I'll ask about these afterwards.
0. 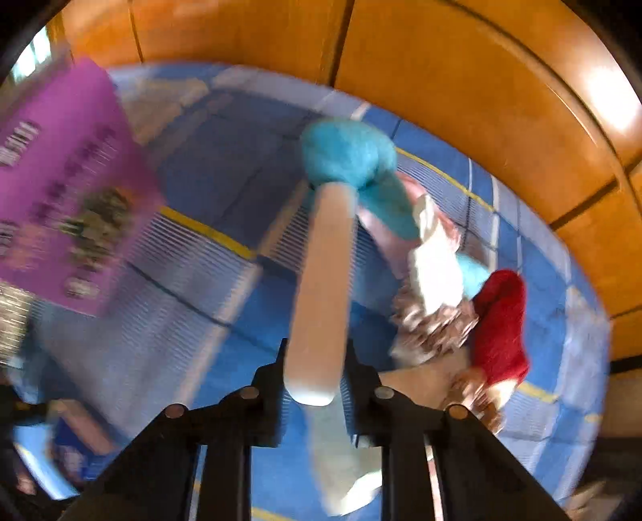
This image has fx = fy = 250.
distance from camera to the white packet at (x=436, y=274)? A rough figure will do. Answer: 96mm
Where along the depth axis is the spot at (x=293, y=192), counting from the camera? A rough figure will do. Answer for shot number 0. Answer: 167mm
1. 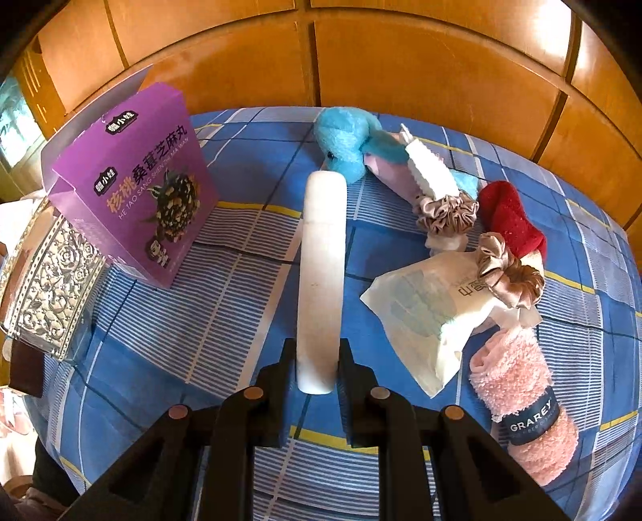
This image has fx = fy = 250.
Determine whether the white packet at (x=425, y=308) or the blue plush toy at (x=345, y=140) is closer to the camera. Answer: the white packet
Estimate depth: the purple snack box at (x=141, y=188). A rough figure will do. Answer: 118mm
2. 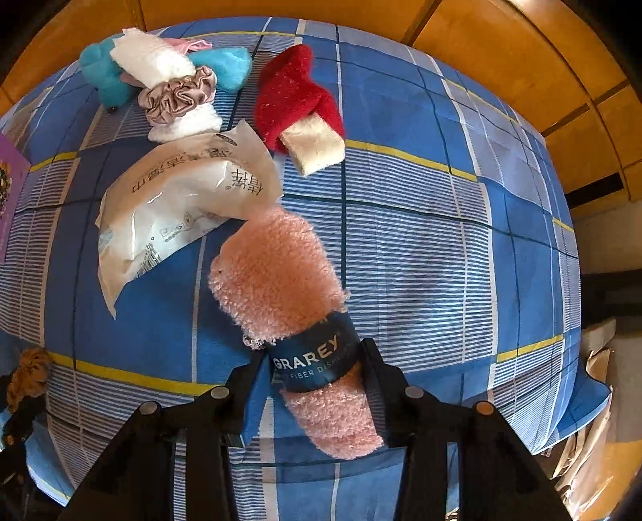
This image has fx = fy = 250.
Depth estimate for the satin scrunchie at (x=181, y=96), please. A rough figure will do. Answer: 92mm
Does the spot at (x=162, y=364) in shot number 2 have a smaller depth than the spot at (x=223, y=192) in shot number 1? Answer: yes
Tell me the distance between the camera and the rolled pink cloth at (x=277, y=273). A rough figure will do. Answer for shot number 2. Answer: 90mm
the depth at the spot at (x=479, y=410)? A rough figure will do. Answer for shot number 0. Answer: 116mm
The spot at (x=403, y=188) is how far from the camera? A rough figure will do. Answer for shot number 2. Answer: 153mm
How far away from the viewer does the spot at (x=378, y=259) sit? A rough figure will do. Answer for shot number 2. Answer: 142mm
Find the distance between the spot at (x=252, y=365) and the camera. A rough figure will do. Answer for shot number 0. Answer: 132mm
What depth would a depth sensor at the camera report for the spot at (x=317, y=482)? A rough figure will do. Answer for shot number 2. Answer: 112mm
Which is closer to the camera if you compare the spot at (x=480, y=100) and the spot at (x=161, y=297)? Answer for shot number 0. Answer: the spot at (x=161, y=297)
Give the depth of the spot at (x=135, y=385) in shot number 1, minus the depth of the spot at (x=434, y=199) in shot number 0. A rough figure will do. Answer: -48mm
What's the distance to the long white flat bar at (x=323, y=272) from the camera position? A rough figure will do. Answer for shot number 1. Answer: 97mm
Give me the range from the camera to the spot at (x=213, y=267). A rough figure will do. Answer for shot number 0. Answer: 144mm
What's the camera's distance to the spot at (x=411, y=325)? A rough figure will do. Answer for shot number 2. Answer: 140mm
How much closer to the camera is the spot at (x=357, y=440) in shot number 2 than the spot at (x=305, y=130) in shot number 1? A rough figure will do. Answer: 171mm
